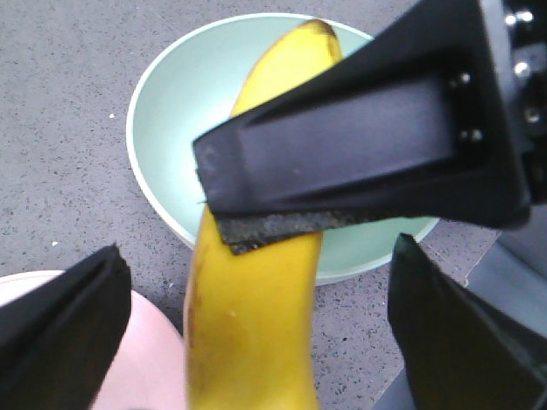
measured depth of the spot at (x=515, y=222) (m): 0.080
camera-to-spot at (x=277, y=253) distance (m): 0.114
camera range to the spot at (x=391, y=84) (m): 0.091
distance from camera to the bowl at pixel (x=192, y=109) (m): 0.311
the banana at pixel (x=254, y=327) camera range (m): 0.114
